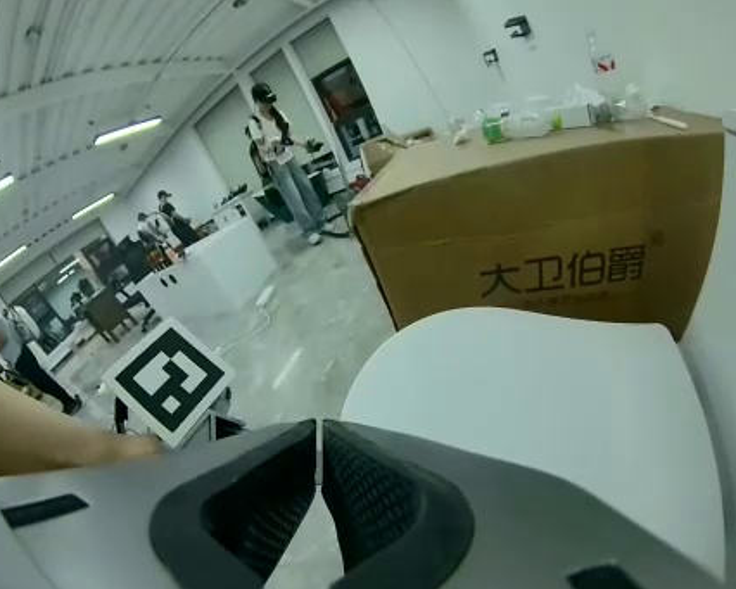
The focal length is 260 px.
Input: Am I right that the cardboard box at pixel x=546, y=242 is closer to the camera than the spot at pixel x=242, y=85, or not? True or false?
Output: True.
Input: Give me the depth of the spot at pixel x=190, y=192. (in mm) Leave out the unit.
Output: 4132
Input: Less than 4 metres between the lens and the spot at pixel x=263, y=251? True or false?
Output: True.
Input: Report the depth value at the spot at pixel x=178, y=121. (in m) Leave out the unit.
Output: 3.320
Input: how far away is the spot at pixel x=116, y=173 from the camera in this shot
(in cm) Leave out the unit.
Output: 332.3
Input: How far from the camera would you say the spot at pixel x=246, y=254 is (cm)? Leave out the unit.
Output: 210.5
